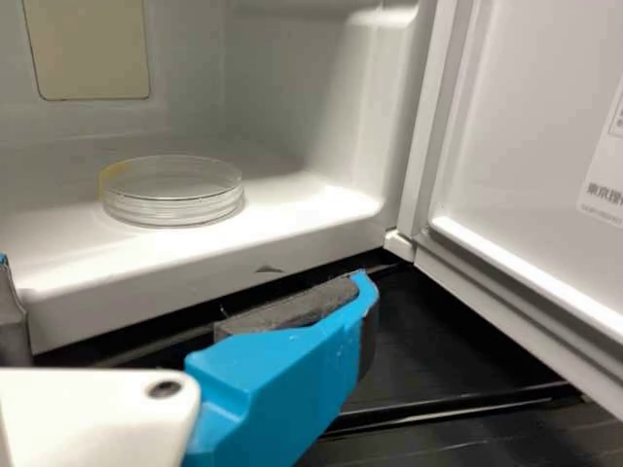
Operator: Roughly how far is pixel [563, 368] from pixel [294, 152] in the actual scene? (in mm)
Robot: ~286 millimetres
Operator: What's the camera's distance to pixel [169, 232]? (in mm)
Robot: ~274 millimetres
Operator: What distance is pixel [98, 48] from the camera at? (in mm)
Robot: ~436 millimetres
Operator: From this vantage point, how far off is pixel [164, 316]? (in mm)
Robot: ~267 millimetres
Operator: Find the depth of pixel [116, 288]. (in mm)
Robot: ~230 millimetres
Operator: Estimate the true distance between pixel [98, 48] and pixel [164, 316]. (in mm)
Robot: ~312 millimetres
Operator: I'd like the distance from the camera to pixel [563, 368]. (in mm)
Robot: ~221 millimetres
